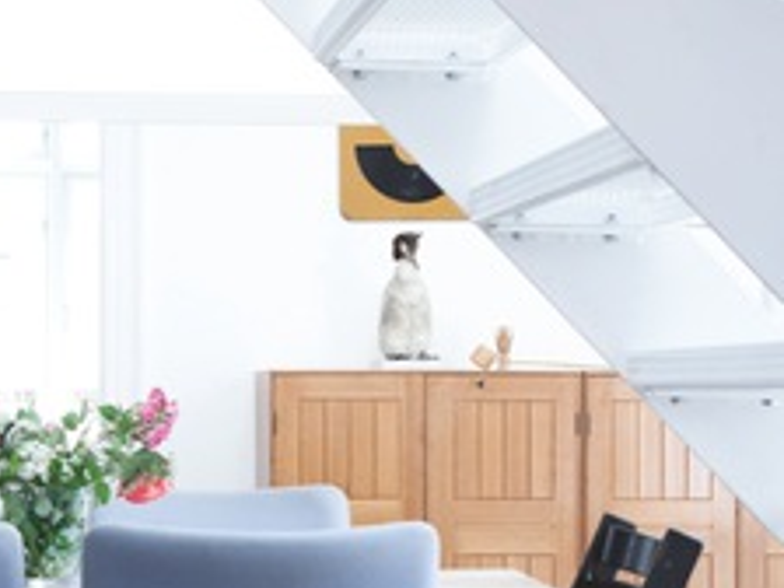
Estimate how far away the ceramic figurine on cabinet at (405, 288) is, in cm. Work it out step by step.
Edge pixels: (405, 230), (405, 361)
Actual size ~ 37.3 cm
Size in pixels = 361 - 230 = 131 px
Focal length ~ 1960 px
Depth = focal length * actual size / size in pixels = 1960 * 37.3 / 131 = 558.1 cm
